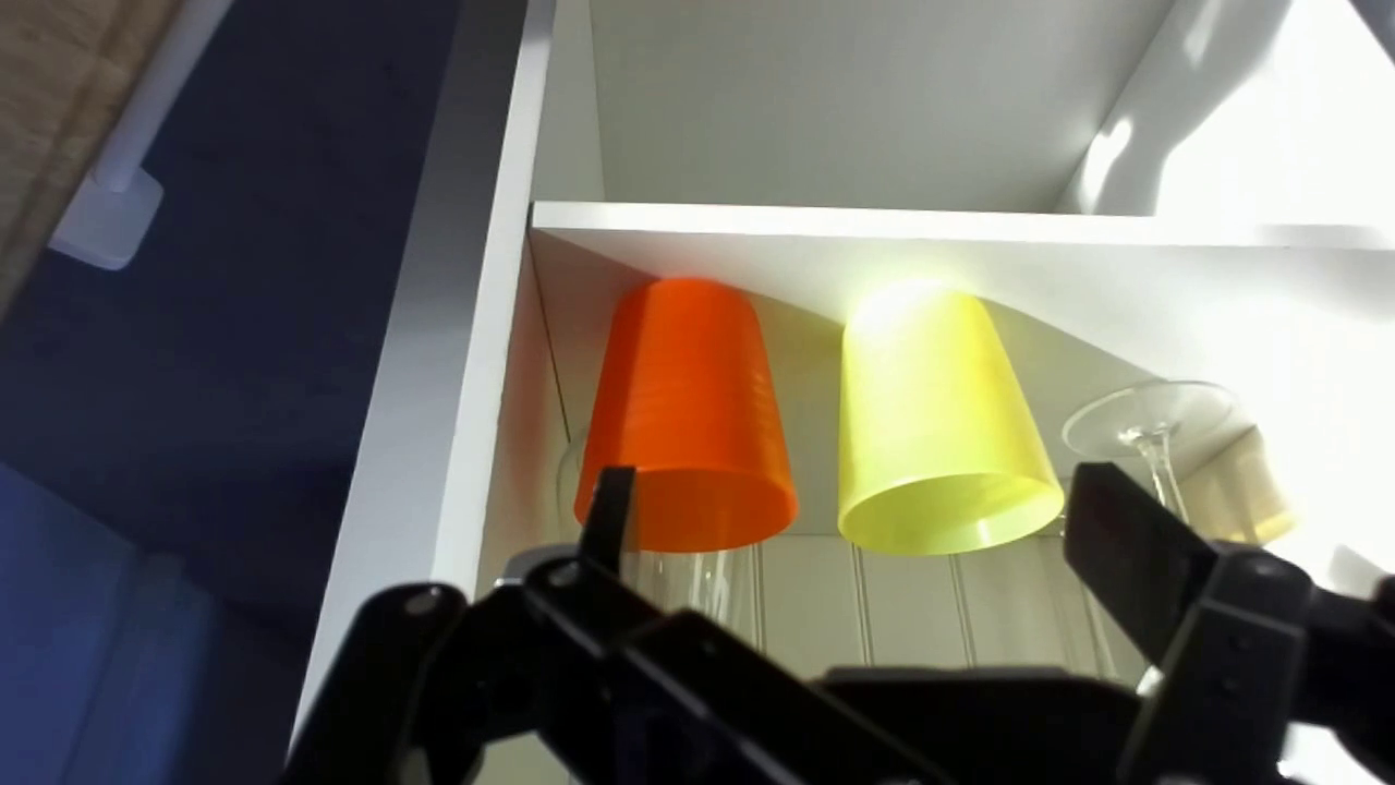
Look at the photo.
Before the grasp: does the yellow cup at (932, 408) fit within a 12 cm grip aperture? yes
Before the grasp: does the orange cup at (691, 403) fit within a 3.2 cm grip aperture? no
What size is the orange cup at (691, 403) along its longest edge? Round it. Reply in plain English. The span of the orange cup at (691, 403) along its longest direction is 10 cm.
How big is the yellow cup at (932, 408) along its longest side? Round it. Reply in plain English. Measured along its longest side, the yellow cup at (932, 408) is about 10 cm.
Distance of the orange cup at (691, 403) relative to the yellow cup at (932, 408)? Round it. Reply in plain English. Straight-line distance, the yellow cup at (932, 408) to the orange cup at (691, 403): 8 cm.
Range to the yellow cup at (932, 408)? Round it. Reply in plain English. The photo places the yellow cup at (932, 408) at a depth of 27 cm.
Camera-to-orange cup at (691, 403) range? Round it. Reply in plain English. The orange cup at (691, 403) is at a depth of 26 cm.
